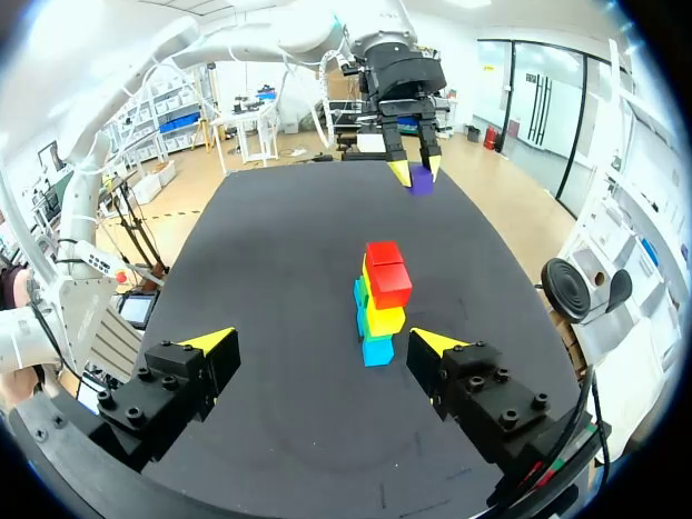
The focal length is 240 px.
Q: If I'm looking through this camera, how far away is point column 227, row 407?
Options: 210mm | 294mm
A: 210mm
Q: Depth of point column 205, row 131 from the viewer?
Options: 1428mm | 3130mm
A: 3130mm
Q: Along the viewing direction, how far away is point column 273, row 393?
Options: 231mm | 129mm
A: 231mm
Q: What's the distance to point column 276, row 431 from the camera position?
Options: 115mm | 67mm | 198mm | 339mm
A: 198mm
Q: What distance separates point column 263, row 441 from the camera?
Options: 370mm | 186mm
A: 186mm
